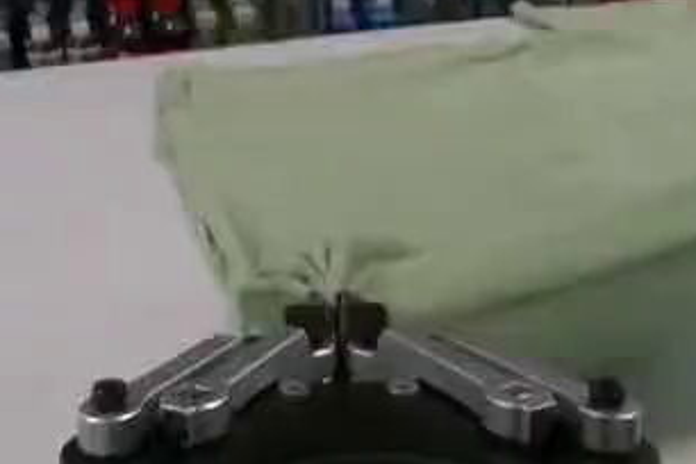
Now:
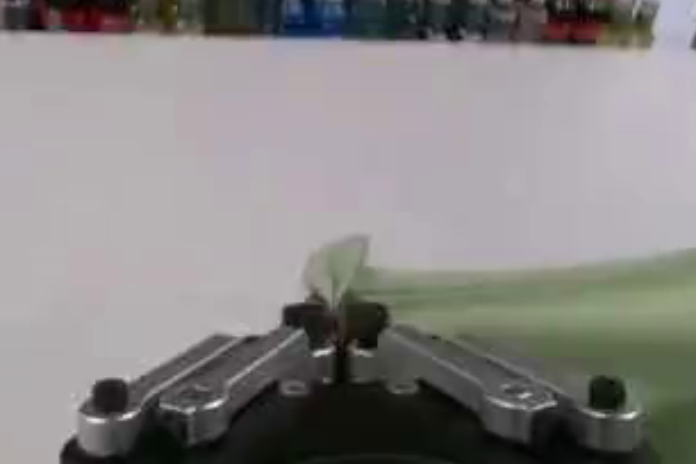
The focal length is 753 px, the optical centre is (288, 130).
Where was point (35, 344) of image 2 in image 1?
[112, 296]
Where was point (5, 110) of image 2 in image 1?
[77, 127]
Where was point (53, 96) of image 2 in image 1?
[116, 111]
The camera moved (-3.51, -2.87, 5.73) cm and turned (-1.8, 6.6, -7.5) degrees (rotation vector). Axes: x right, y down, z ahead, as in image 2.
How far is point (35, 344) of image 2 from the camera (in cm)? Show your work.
In image 1: (112, 296)
Lens distortion: small
Without the rotation = (112, 296) rotated by (1.8, -6.6, 7.5) degrees = (0, 246)
Shift in y = 246 − 344 = -98 px
Pixels from centre = 246 − 130 = 116 px
Depth = (focal length × move down − pixels from centre × move ahead) / shift = (753 × (-2.87) − 116 × 5.73) / (-98) = (-2161.11 − 664.68) / (-98) = -2825.79 / (-98) = 28.8 cm
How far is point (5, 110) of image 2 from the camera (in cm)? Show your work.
In image 1: (77, 127)
Lens distortion: small
Without the rotation = (77, 127) rotated by (1.8, -6.6, 7.5) degrees = (-16, 68)
Shift in y = 68 − 110 = -42 px
Pixels from centre = 68 − 130 = -62 px
Depth = (focal length × move down − pixels from centre × move ahead) / shift = (753 × (-2.87) − (-62) × 5.73) / (-42) = (-2161.11 − (-355.26)) / (-42) = -1805.85 / (-42) = 43.0 cm
